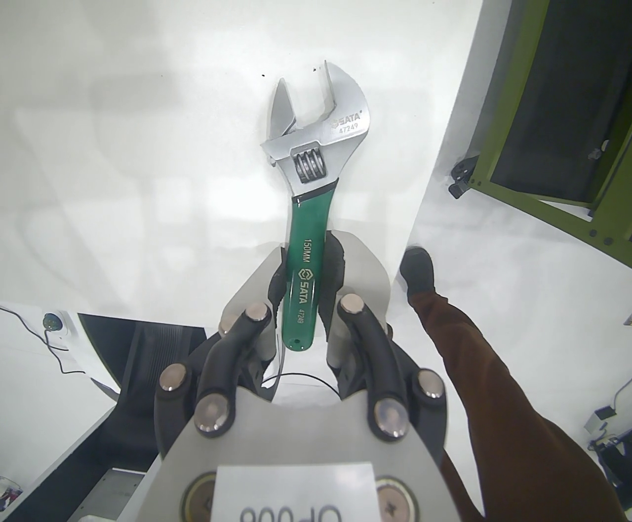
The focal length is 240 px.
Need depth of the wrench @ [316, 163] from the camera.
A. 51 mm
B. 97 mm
B
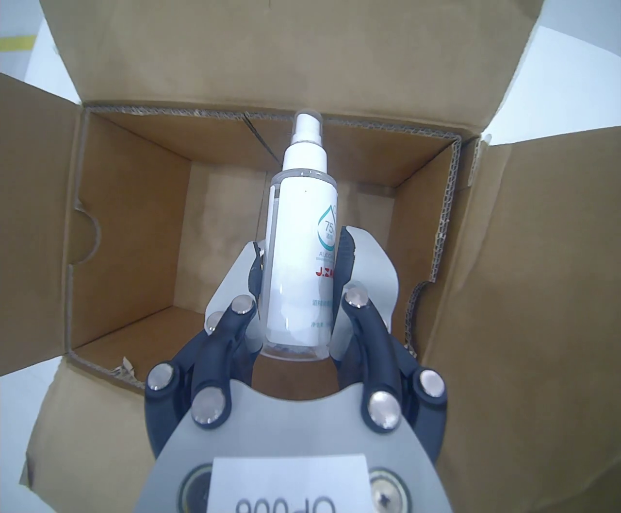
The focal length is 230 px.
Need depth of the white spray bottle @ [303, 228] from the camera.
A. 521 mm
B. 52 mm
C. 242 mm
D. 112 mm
D
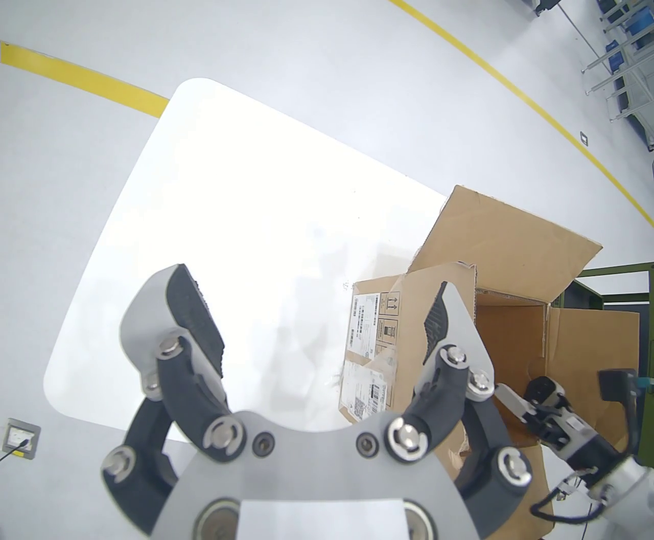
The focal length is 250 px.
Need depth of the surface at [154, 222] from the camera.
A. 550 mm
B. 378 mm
B
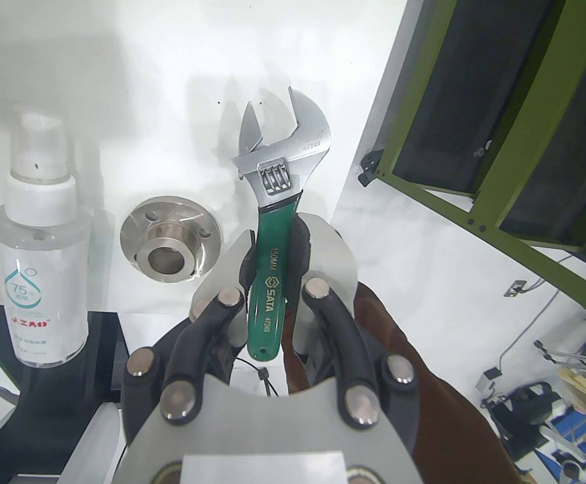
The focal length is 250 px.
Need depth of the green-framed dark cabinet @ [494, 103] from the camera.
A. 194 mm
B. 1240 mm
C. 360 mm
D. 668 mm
D
